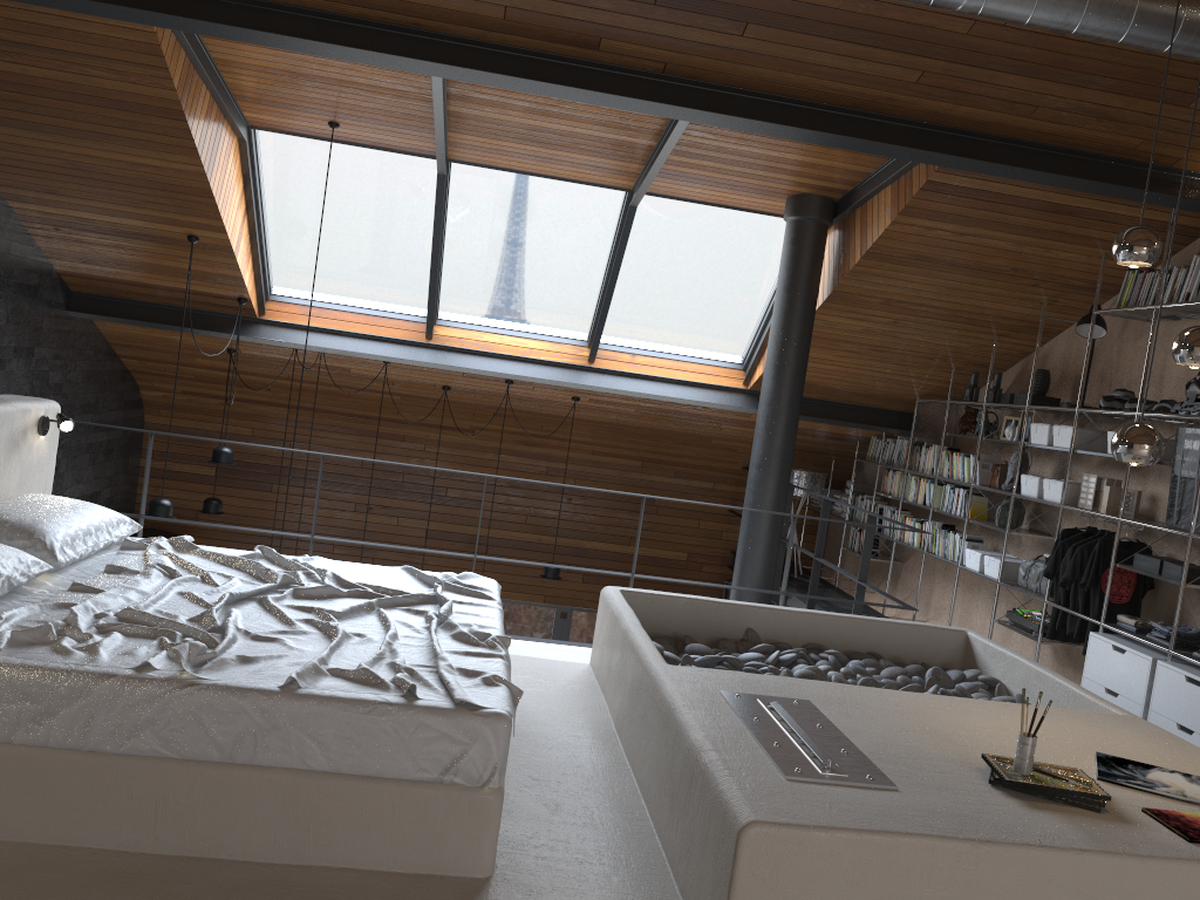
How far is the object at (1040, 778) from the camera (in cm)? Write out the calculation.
Opposite edges: (990, 775), (1109, 794)
True span ≈ 32.8 cm
Apparent span = √((1109 − 990)² + (794 − 775)²) = 121 px
Focal length ≈ 1040 px
Distance from the camera = focal length × true span ÷ apparent span = 1040 × 32.8 ÷ 121 = 281.9 cm
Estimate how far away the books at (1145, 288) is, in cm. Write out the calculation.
Opposite edges: (1148, 268), (1141, 306)
True span ≈ 21.6 cm
Apparent span = √((1148 − 1141)² + (306 − 268)²) = 39 px
Distance from the camera = focal length × true span ÷ apparent span = 1040 × 21.6 ÷ 39 = 576.0 cm
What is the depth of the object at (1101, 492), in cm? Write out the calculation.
Opposite edges: (1080, 490), (1120, 498)
True span ≈ 23.7 cm
Apparent span = √((1120 − 1080)² + (498 − 490)²) = 41 px
Distance from the camera = focal length × true span ÷ apparent span = 1040 × 23.7 ÷ 41 = 601.2 cm
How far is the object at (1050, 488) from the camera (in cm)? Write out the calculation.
Opposite edges: (1021, 484), (1079, 494)
True span ≈ 37.6 cm
Apparent span = √((1079 − 1021)² + (494 − 484)²) = 59 px
Distance from the camera = focal length × true span ÷ apparent span = 1040 × 37.6 ÷ 59 = 662.8 cm
